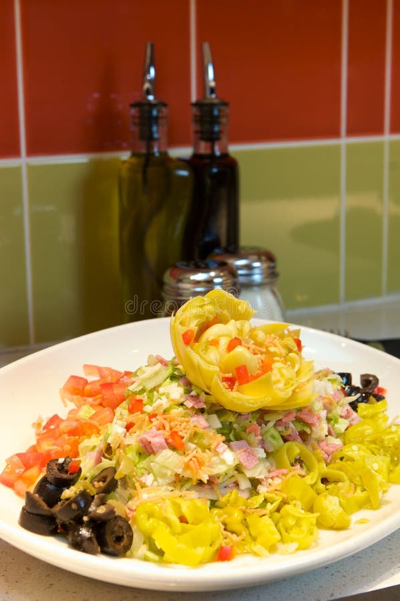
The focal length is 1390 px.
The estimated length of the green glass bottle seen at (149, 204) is 0.27 m.
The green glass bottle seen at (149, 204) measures 0.07 m across.
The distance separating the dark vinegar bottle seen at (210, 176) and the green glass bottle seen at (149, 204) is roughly 0.07 m.
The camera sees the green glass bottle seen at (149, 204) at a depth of 1.35 m.
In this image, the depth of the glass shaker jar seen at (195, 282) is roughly 1.28 m.
